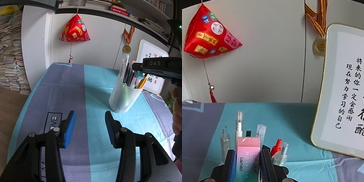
### Which is closest to the camera between the spot at pixel [215, 61] and the spot at pixel [329, 99]?
the spot at pixel [329, 99]

### What's the as-the-crow-flies distance from the spot at pixel [202, 139] to the pink-to-teal eraser at [248, 164] in millimetres? No need to be exact.
227 mm

### Out of the spot at pixel [190, 19] and the pink-to-teal eraser at [248, 164], which one is the farther away?
the spot at pixel [190, 19]

### Work out how far the spot at pixel [350, 131] is from the camera's viewpoint. In millimetres, please. No need to be exact.
245 mm

### what is distance of the spot at pixel [273, 18] to the camera
In millimetres, please. No need to be exact.
463 mm

### which one closer to camera, the spot at pixel [351, 175] or the spot at pixel [202, 139]?
the spot at pixel [351, 175]

### How far is it from the spot at pixel [215, 61] over to the spot at pixel [190, 19] in millimetres? No need to be exact.
201 mm

